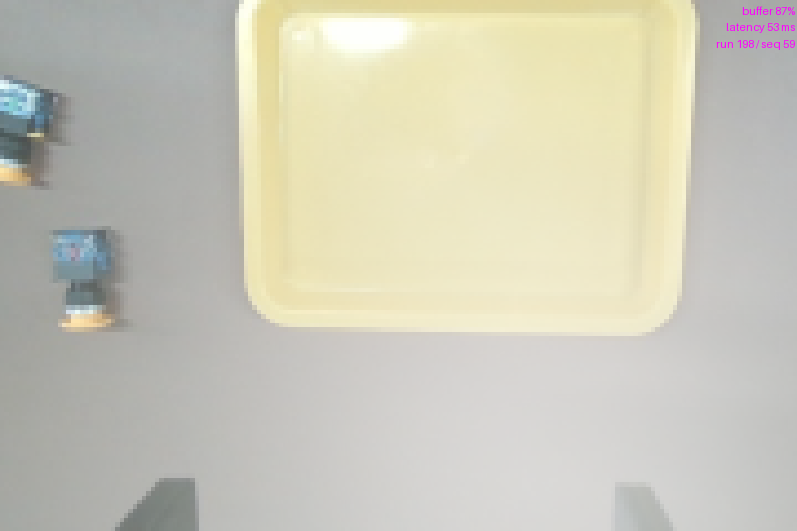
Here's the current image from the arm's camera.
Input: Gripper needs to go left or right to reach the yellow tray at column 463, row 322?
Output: right
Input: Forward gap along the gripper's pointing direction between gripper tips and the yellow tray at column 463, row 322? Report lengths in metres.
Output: 0.381
